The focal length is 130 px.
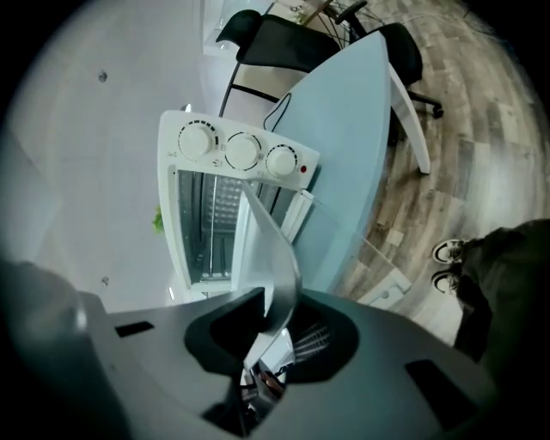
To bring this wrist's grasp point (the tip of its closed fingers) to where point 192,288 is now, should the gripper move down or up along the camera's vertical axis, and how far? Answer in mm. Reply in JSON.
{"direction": "down", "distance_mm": 135}

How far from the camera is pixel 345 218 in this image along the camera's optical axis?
0.18m

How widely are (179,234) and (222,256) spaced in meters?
0.24

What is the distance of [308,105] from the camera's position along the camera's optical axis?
0.28 m

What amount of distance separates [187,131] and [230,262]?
0.39 meters

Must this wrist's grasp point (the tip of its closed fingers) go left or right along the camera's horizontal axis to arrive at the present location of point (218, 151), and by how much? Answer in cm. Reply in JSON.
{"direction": "left", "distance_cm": 7.1}

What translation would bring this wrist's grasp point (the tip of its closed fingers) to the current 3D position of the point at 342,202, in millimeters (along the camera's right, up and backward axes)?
(110, 85, -83)

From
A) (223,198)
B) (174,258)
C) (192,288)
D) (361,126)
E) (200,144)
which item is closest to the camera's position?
(200,144)

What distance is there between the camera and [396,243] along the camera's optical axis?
60.6cm

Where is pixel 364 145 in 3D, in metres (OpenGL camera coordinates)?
(0.131, 0.115, -0.154)

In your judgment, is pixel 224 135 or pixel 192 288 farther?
pixel 192 288

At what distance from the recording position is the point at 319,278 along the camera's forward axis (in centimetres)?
21.5

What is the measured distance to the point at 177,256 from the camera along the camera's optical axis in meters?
0.23

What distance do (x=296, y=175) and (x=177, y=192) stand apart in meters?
0.20

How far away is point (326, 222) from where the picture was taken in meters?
0.22

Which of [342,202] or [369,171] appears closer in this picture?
[369,171]

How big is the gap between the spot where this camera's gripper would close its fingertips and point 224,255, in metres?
0.38

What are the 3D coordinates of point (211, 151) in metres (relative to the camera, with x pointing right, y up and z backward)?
(-0.087, 0.095, -0.150)

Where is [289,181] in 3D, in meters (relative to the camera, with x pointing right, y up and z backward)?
(0.022, 0.071, -0.218)

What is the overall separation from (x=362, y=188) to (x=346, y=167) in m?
0.05

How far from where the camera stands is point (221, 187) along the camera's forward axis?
42.7 cm

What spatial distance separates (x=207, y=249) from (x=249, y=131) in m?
0.41

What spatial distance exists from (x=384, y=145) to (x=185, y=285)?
510 millimetres

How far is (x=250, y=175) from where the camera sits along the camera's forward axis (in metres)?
0.19

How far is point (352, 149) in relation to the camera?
173 millimetres

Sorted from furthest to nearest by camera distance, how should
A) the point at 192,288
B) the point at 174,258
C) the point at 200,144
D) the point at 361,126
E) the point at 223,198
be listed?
the point at 223,198, the point at 192,288, the point at 174,258, the point at 361,126, the point at 200,144
